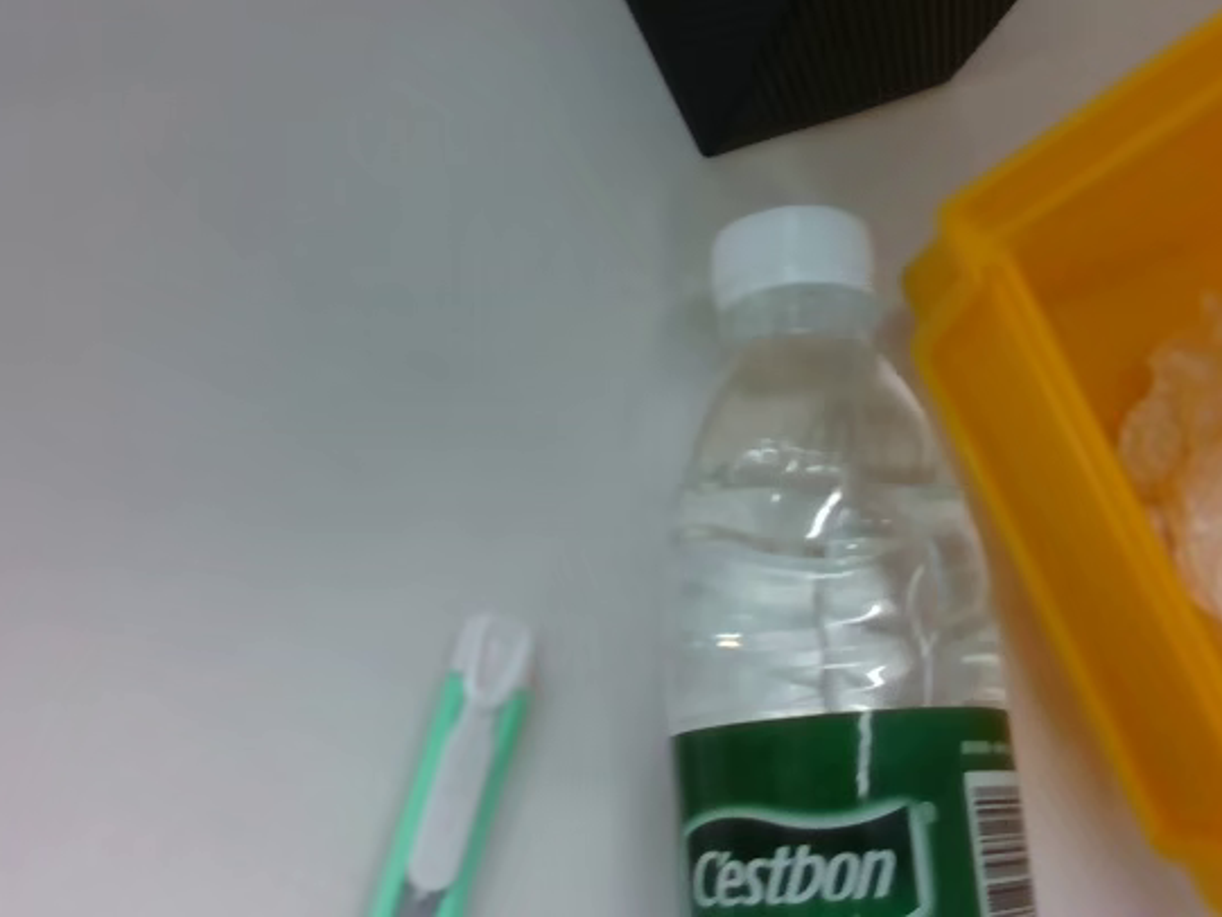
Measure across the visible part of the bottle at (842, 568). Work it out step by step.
Real span ≈ 5.3 cm
Opposite edges: (671, 586), (981, 554)
Span in pixels = √((981 - 671)² + (586 - 554)²) = 312 px
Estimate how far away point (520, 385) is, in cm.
28.0
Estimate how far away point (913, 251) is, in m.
0.32
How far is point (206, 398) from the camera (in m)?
0.26
